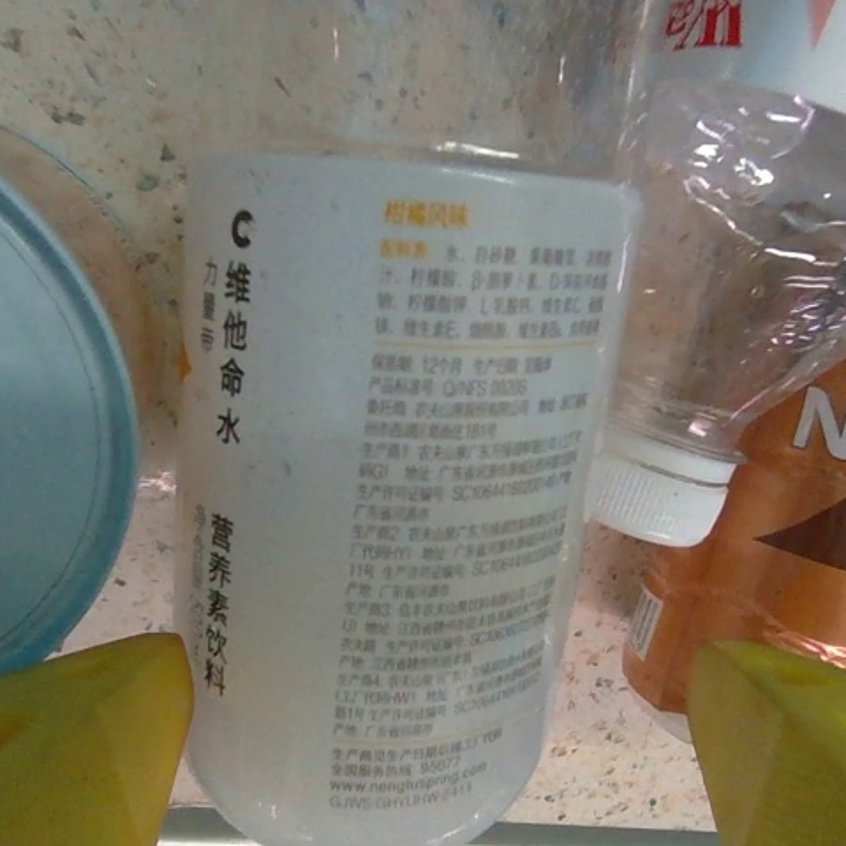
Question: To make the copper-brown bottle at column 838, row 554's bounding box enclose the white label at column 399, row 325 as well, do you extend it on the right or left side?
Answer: left

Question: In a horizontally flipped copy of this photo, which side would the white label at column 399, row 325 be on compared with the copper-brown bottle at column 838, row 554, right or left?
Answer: right

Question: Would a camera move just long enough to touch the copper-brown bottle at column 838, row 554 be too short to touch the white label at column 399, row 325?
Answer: no

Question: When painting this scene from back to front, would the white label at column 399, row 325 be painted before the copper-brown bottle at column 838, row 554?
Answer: no

